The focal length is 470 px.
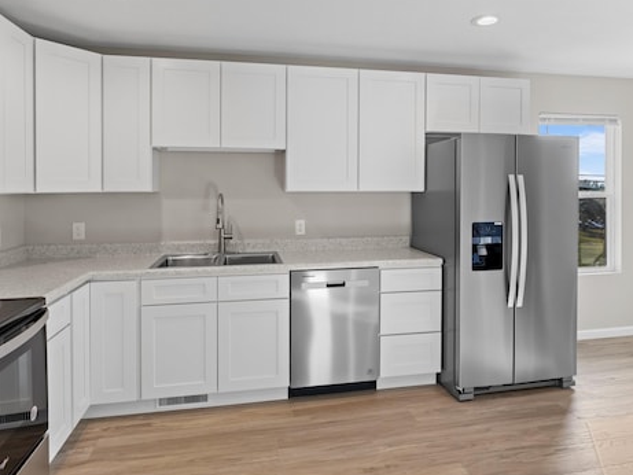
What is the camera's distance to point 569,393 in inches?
128

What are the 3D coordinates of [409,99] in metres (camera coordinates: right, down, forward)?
(0.70, -1.03, 3.47)

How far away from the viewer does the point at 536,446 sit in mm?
2555

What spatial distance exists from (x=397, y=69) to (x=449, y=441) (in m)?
2.77

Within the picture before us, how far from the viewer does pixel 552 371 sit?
3.29 meters

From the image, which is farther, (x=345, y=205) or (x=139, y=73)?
(x=345, y=205)

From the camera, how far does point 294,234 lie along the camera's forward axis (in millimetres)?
3717

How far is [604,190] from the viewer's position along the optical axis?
436cm

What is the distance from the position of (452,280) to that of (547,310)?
2.34 feet

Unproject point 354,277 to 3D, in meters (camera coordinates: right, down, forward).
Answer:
(0.26, 0.27, 3.15)

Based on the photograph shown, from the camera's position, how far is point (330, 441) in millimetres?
2659

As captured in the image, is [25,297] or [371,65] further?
[371,65]

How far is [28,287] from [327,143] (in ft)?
6.65

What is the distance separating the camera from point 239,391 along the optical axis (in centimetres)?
312

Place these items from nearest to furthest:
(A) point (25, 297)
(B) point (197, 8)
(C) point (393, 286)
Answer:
1. (A) point (25, 297)
2. (B) point (197, 8)
3. (C) point (393, 286)

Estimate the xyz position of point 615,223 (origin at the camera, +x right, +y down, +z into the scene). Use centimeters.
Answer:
(281, -14, 435)

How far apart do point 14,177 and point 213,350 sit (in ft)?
4.84

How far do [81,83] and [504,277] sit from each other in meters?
3.02

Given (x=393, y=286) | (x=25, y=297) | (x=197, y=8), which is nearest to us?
(x=25, y=297)

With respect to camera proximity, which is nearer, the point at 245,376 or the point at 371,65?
the point at 245,376

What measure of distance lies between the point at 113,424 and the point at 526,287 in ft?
9.08

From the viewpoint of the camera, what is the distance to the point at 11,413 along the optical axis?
1800 millimetres

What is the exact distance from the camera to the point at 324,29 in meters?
2.97
